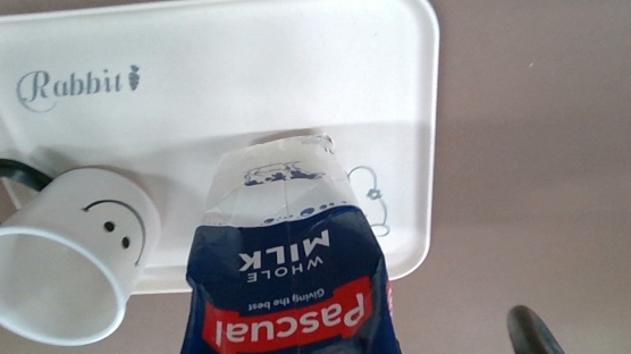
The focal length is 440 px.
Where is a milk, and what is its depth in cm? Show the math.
Position in the image: (287, 298)
Opposite edges: (191, 301), (389, 301)
Apparent span = 389 − 191 = 198 px
Actual span ≈ 6.1 cm
Depth = focal length × actual span ÷ apparent span = 440 × 6.1 ÷ 198 = 13.6 cm
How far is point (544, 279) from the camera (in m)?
0.37
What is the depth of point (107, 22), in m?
0.27
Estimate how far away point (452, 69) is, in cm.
28.2
